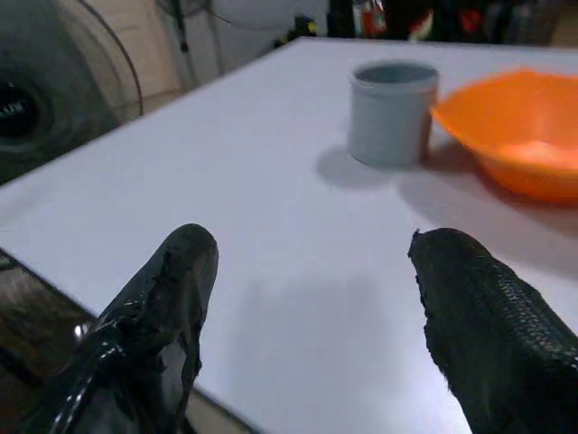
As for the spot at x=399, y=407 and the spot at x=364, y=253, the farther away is the spot at x=364, y=253.
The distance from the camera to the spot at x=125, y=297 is 66 mm.
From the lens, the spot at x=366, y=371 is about 198 mm away.
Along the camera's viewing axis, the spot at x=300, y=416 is 185 mm out.
